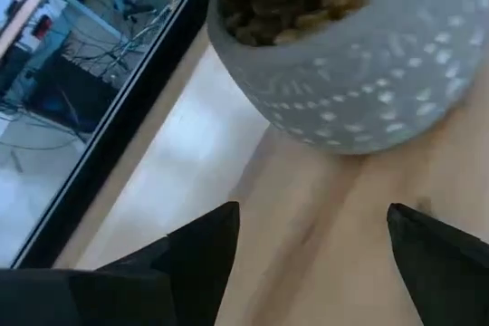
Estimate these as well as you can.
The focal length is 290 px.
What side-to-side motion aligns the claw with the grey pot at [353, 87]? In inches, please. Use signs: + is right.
0.4
